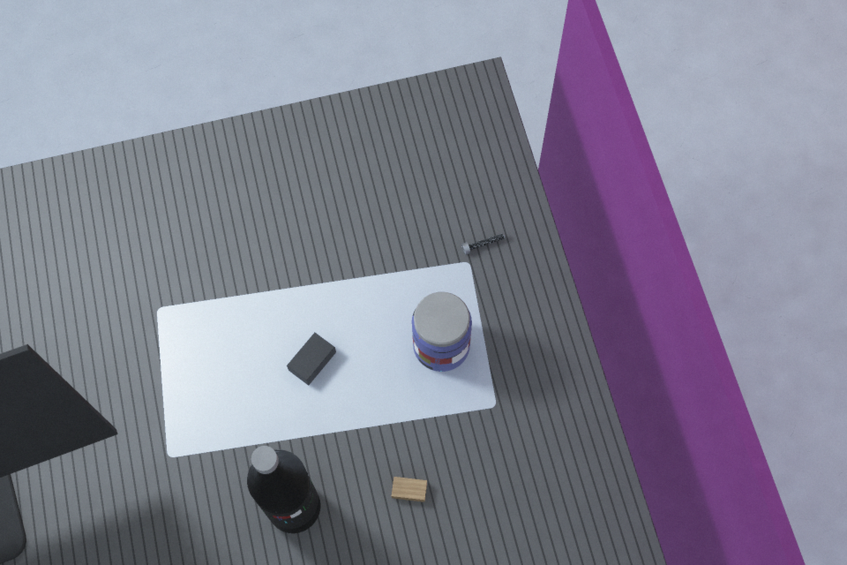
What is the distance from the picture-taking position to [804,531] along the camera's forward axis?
248.6cm

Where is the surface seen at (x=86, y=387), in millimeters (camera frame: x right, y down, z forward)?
(-501, 157, 1674)

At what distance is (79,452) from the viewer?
1.637 metres

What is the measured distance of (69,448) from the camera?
4.940ft

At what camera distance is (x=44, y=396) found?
1322 millimetres

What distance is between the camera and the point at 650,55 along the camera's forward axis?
116.08 inches

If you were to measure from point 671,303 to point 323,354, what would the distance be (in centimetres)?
51.3

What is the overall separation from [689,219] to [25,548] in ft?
5.831

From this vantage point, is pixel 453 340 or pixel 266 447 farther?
pixel 453 340

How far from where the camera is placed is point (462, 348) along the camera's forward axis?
5.275 feet

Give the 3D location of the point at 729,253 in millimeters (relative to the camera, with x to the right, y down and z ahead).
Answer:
(742, -70, 2736)

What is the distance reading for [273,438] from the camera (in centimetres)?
164.2

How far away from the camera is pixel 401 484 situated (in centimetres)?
159.9

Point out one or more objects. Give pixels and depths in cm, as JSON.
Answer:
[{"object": "block", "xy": [408, 489], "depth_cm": 159.6}, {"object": "jar", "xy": [441, 331], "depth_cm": 156.9}]

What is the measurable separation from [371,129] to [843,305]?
141.3cm

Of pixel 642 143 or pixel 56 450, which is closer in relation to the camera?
pixel 56 450

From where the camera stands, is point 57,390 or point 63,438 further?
point 63,438

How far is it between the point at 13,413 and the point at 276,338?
457 mm
